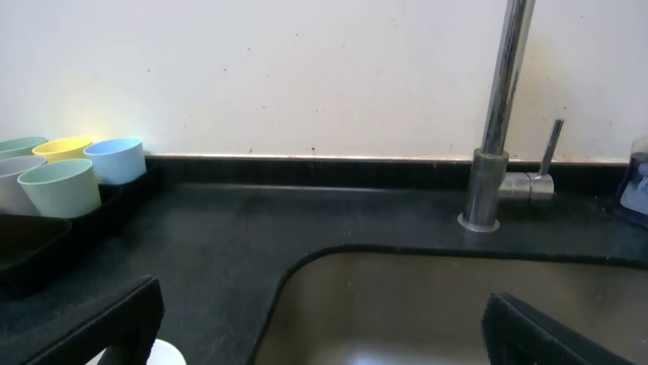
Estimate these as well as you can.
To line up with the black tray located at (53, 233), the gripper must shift left.
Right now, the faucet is 346 mm from the gripper tips.
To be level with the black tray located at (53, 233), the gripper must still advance 239 mm.
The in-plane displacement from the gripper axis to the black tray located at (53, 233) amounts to 322 mm left and 157 mm down.
